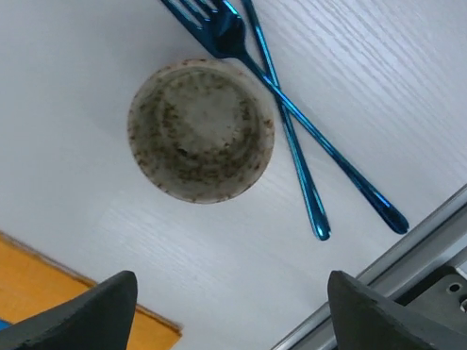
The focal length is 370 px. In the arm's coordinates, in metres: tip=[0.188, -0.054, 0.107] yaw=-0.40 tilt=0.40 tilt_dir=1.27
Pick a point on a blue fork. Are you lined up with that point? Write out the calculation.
Blue fork: at (214, 22)
Going straight down, the gripper lands at: (239, 187)
Gap right in the picture ≈ -0.014 m
Gap up in the picture ≈ 0.093 m
Picture right, in the arm's axes = (cos(yaw), sin(yaw)) = (cos(-0.40), sin(-0.40)) = (0.921, -0.389)
Picture up, in the arm's axes = (-sin(yaw), cos(yaw)) = (0.389, 0.921)
Move = gap right * picture right + gap up * picture up = -0.014 * (0.921, -0.389) + 0.093 * (0.389, 0.921) = (0.023, 0.091) m
Target = tip + move = (0.188, -0.054) + (0.023, 0.091) = (0.211, 0.037) m
Distance to move = sqrt(0.023^2 + 0.091^2) = 0.094 m
Lined up (within 0.02 m)? 0.094 >= 0.02, so no
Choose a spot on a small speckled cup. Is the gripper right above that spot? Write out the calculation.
Small speckled cup: at (201, 123)
Going straight down, the gripper lands at: (239, 187)
Gap right in the picture ≈ -0.022 m
Gap up in the picture ≈ 0.042 m
Picture right, in the arm's axes = (cos(yaw), sin(yaw)) = (cos(-0.40), sin(-0.40)) = (0.921, -0.389)
Picture up, in the arm's axes = (-sin(yaw), cos(yaw)) = (0.389, 0.921)
Move = gap right * picture right + gap up * picture up = -0.022 * (0.921, -0.389) + 0.042 * (0.389, 0.921) = (-0.004, 0.047) m
Target = tip + move = (0.188, -0.054) + (-0.004, 0.047) = (0.184, -0.007) m
Distance to move = sqrt((-0.004)^2 + 0.047^2) = 0.047 m
Lined up (within 0.02 m)? 0.047 >= 0.02, so no
